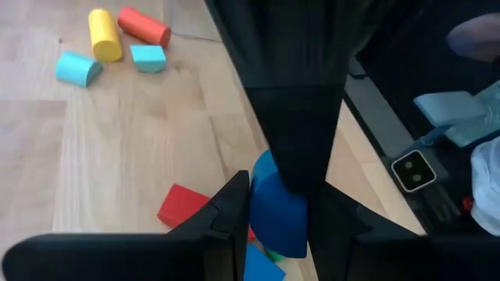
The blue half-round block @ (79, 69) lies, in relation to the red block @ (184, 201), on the left side of it in the image.
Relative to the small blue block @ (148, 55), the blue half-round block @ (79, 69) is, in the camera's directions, 54 mm to the left, 28 mm down and 42 mm back.
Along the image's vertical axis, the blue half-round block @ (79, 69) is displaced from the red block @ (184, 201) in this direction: up.
